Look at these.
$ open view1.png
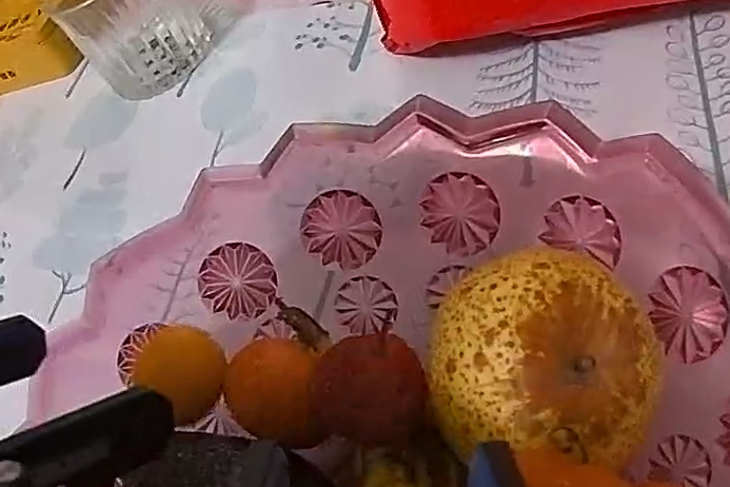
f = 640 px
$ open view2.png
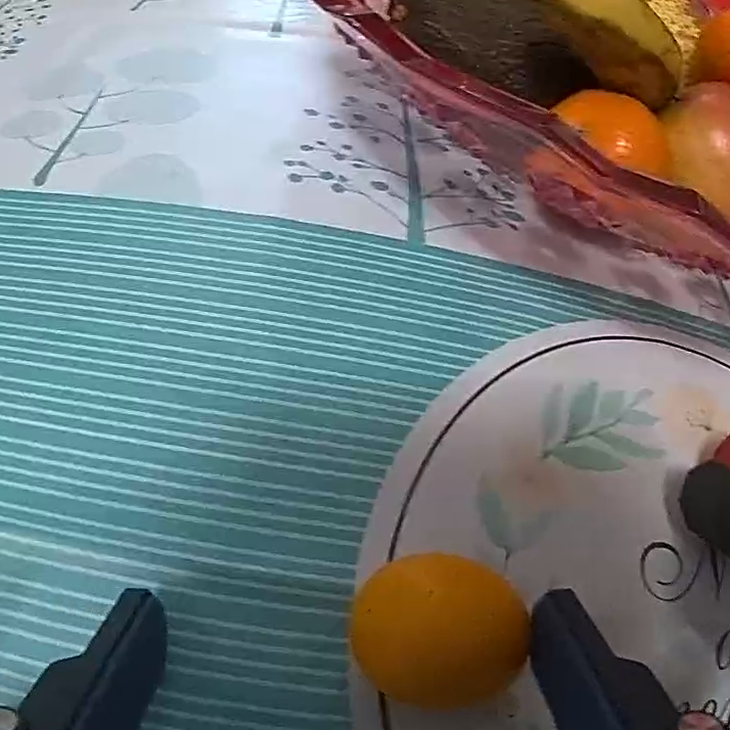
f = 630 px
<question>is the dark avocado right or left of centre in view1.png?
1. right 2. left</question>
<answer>2</answer>
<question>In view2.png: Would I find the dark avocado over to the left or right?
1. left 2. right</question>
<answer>2</answer>
